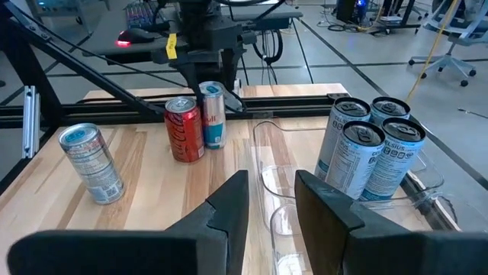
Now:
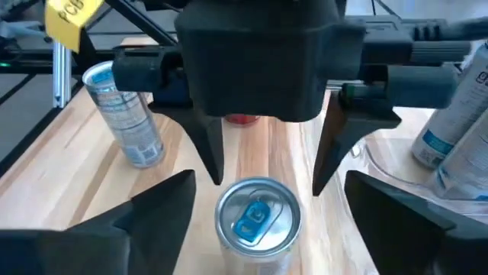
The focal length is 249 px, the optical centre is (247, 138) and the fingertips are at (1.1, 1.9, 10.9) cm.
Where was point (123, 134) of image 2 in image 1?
[89, 178]
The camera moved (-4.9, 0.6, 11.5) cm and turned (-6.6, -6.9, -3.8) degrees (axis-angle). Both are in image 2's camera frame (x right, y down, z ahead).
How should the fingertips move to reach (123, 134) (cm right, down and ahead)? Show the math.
Same point in image 1: (89, 178)
Lens distortion: small
With the camera's turn undone = (89, 178) rotated by (6.6, 6.9, 3.8) degrees = (128, 139)
Shift in x = 128 − 123 = 5 px, too small to triangulate
Estimated depth ≈ 29.9 cm
Right of the camera ≈ -15.1 cm
Down from the camera ≈ -0.5 cm
Offset = (right, down, depth) − fingertips = (-15.1, -0.5, 29.9) − (1.1, 1.9, 10.9) = (-16.2, -2.4, 19.0) cm
If I closed now, would that point be between the fingertips? no
